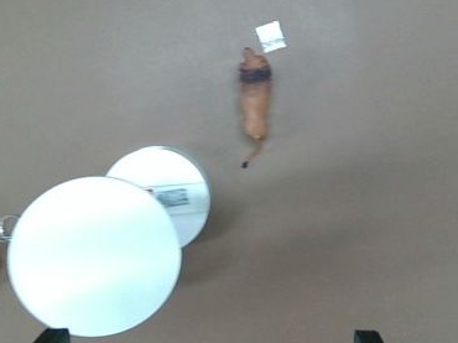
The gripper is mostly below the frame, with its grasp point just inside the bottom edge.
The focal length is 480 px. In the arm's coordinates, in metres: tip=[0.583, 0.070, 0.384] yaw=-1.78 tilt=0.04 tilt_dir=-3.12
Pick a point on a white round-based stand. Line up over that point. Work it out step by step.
White round-based stand: at (161, 170)
Spot straight below the gripper: (231, 169)
Offset right in the image ≈ -0.076 m
Offset up in the image ≈ 0.005 m
Image right, in the arm's axes = (cos(yaw), sin(yaw)) = (cos(-1.78), sin(-1.78)) = (-0.208, -0.978)
Image up, in the arm's axes = (-sin(yaw), cos(yaw)) = (0.978, -0.208)
Move = offset right × image right + offset up × image up = -0.076 × (-0.208, -0.978) + 0.005 × (0.978, -0.208) = (0.021, 0.073) m
New position = tip + move = (0.583, 0.070) + (0.021, 0.073) = (0.604, 0.143) m
Distance to move = √(0.021² + 0.073²) = 0.076 m
Lined up before the move (within 0.02 m)? 0.076 ≥ 0.02, so no
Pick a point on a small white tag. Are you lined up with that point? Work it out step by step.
Small white tag: at (271, 37)
Spot straight below the gripper: (231, 169)
Offset right in the image ≈ 0.048 m
Offset up in the image ≈ 0.148 m
Image right, in the arm's axes = (cos(yaw), sin(yaw)) = (cos(-1.78), sin(-1.78)) = (-0.208, -0.978)
Image up, in the arm's axes = (-sin(yaw), cos(yaw)) = (0.978, -0.208)
Move = offset right × image right + offset up × image up = 0.048 × (-0.208, -0.978) + 0.148 × (0.978, -0.208) = (0.135, -0.078) m
New position = tip + move = (0.583, 0.070) + (0.135, -0.078) = (0.718, -0.008) m
Distance to move = √(0.135² + (-0.078)²) = 0.156 m
Lined up (within 0.02 m)? 0.156 ≥ 0.02, so no
